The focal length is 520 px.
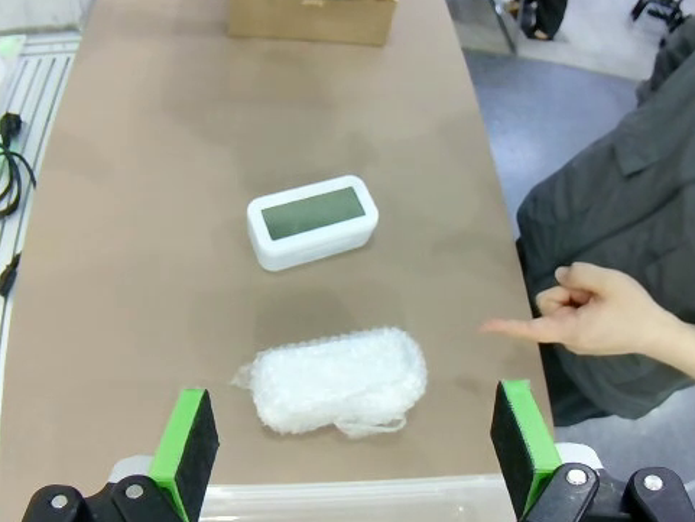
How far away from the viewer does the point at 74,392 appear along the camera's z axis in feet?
1.55

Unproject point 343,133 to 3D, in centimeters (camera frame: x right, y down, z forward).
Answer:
(-0.6, -16.6, 67.2)

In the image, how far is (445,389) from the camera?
544 mm

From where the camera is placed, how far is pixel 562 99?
2.14m

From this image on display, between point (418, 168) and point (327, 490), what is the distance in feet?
1.40

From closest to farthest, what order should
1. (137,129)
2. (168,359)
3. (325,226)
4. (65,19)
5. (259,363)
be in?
(259,363)
(168,359)
(325,226)
(137,129)
(65,19)

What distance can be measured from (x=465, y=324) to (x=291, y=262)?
208mm

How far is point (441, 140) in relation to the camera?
698mm

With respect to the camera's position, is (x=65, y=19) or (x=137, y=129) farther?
(x=65, y=19)

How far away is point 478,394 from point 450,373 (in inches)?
1.56

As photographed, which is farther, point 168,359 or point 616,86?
point 616,86

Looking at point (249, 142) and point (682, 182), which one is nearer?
point (682, 182)

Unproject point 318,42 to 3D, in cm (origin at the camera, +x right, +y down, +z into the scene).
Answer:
(-4.3, -32.8, 74.4)

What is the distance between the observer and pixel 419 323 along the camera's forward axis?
57.5cm

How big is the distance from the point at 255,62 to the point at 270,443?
511 mm

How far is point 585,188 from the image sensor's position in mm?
641

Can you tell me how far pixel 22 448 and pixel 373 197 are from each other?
492 millimetres

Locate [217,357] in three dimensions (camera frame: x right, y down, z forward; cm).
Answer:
(-13.2, 9.9, 51.8)

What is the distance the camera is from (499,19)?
232.1 cm

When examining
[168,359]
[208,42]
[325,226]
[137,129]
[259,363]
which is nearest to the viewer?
[259,363]

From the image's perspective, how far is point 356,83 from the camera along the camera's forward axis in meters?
0.72

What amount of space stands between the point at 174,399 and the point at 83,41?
553mm

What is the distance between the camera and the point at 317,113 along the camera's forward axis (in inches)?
26.79
